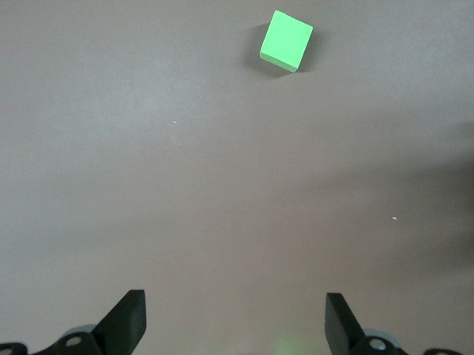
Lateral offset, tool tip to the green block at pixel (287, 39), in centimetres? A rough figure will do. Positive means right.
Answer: 6
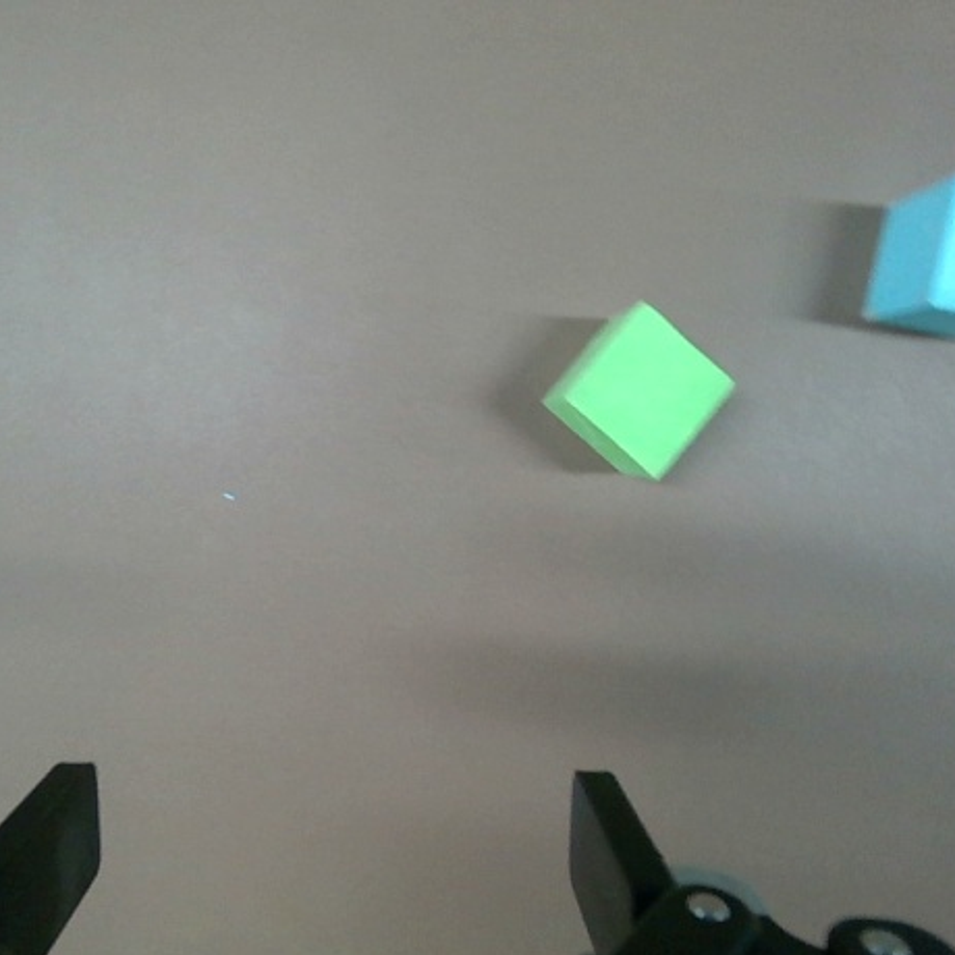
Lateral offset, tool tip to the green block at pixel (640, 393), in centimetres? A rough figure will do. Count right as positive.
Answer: 13
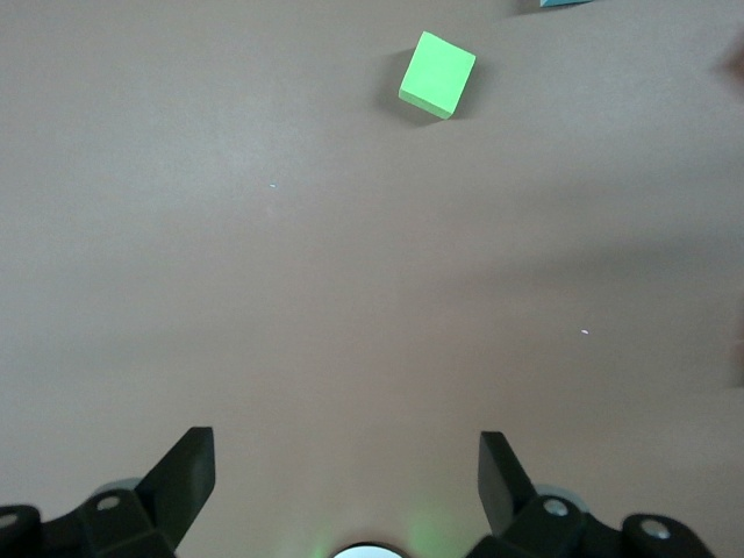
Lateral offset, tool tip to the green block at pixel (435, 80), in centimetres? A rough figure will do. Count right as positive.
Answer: 7
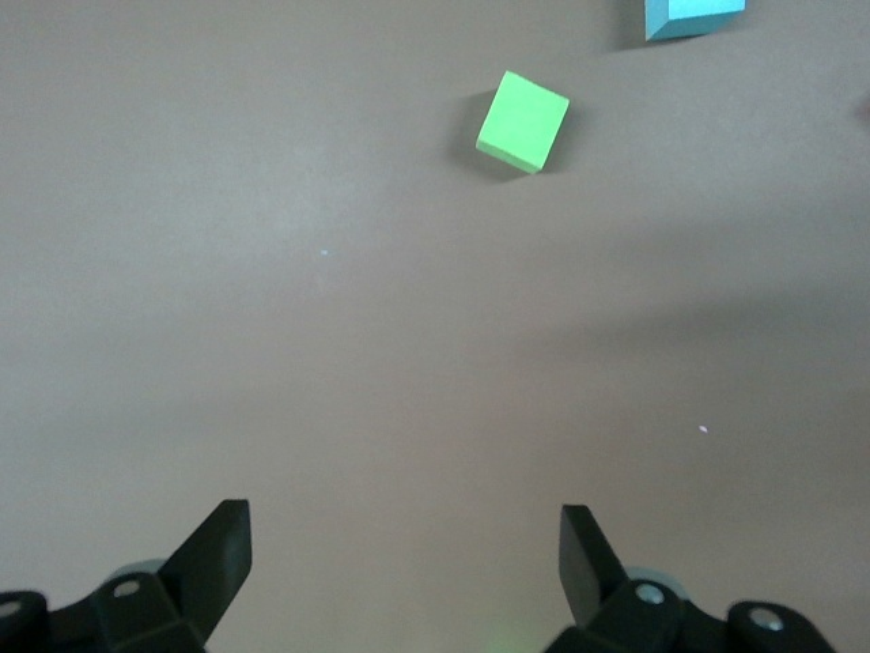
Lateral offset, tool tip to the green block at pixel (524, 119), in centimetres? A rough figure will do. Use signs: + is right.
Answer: 8
